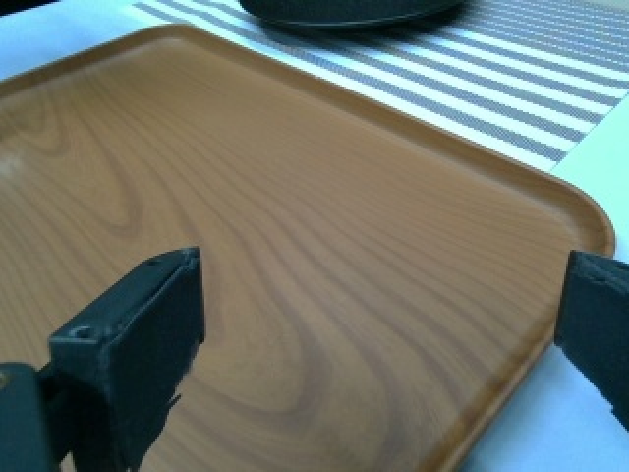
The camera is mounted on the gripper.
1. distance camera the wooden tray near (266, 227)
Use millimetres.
198
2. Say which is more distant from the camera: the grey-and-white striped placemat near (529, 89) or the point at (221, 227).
grey-and-white striped placemat near (529, 89)
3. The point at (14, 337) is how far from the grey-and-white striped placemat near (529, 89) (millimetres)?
299
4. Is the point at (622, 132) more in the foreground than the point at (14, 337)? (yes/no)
No.
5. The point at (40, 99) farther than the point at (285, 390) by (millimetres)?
175
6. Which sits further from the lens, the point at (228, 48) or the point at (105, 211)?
point at (228, 48)
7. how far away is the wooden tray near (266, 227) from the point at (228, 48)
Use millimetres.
194
